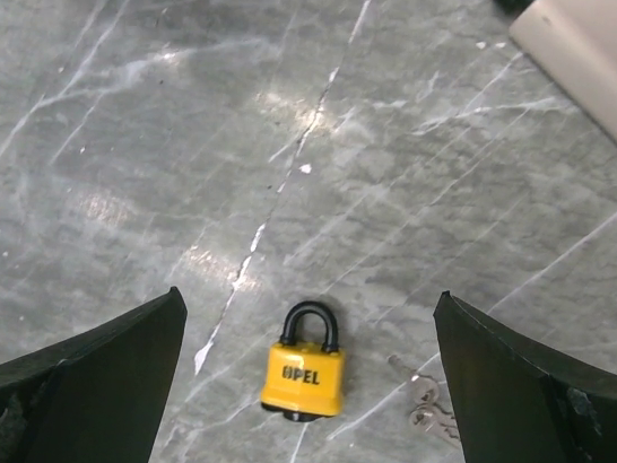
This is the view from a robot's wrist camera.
- the key at pixel (424, 387) depth estimate: 27.8 cm
- the padlock overall length: 7.0 cm
- the padlock grasp width: 4.4 cm
- distance from camera to the padlock: 25.6 cm
- d(the key at pixel (424, 387), the padlock at pixel (304, 381)): 7.8 cm
